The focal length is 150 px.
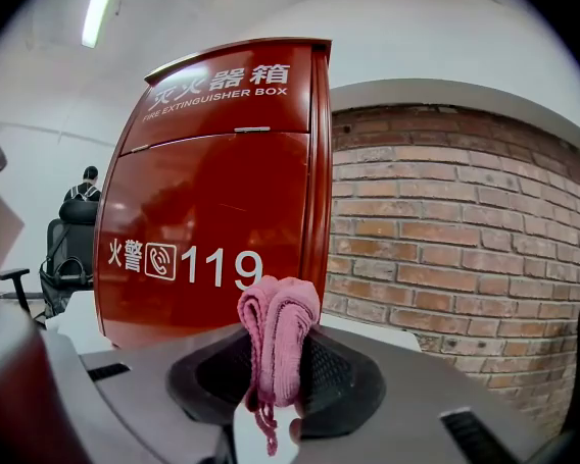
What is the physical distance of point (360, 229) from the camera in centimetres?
42.9

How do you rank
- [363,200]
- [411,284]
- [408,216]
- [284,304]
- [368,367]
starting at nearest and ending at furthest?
[368,367], [284,304], [411,284], [408,216], [363,200]

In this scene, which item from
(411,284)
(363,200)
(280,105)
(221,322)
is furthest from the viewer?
(363,200)

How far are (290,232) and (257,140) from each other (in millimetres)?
98

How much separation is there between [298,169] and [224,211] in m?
0.077

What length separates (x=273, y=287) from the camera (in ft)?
0.313

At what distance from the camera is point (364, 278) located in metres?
0.402

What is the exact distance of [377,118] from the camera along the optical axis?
441 mm

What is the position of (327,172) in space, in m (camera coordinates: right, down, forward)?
(0.034, -0.054, 0.136)

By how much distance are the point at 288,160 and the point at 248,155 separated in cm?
3.9

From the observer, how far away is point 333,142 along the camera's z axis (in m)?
0.511

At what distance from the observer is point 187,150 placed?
0.467ft

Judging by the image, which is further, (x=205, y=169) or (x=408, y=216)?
(x=408, y=216)

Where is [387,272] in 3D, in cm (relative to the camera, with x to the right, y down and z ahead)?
(26.6, 10.5, 37.4)

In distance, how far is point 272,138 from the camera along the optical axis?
0.141 metres

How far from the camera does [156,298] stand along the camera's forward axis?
12.2 centimetres

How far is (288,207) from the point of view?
132 mm

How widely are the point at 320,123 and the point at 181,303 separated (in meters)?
0.229

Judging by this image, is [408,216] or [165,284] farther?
[408,216]

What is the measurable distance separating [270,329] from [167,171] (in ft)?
0.616

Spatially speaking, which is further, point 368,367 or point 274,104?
point 274,104

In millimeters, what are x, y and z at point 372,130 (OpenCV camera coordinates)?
(278, -347, 448)

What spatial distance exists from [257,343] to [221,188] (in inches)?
5.16
